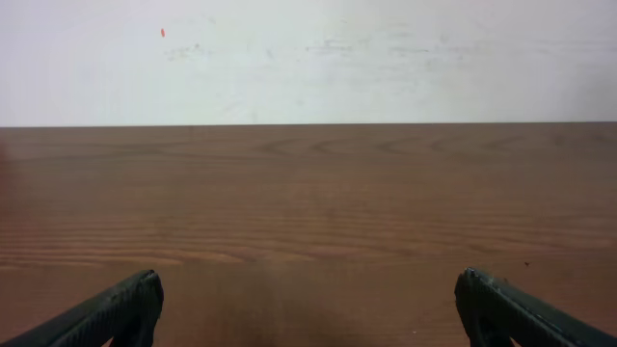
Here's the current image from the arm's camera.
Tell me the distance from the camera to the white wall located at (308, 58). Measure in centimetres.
54cm.
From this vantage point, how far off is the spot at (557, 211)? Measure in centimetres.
39cm.
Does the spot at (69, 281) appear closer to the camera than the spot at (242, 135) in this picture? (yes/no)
Yes.
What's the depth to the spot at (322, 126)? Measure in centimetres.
60cm.
